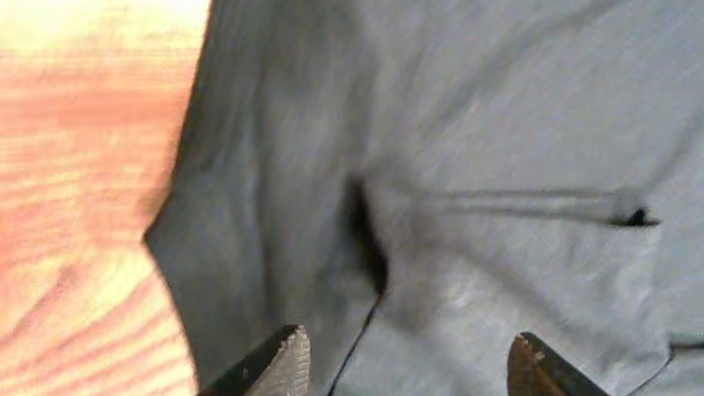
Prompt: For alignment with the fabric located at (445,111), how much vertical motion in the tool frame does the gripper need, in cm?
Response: up by 3.0

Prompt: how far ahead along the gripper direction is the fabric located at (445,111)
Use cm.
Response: 9.5

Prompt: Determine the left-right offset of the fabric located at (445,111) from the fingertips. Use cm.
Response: right by 1.4

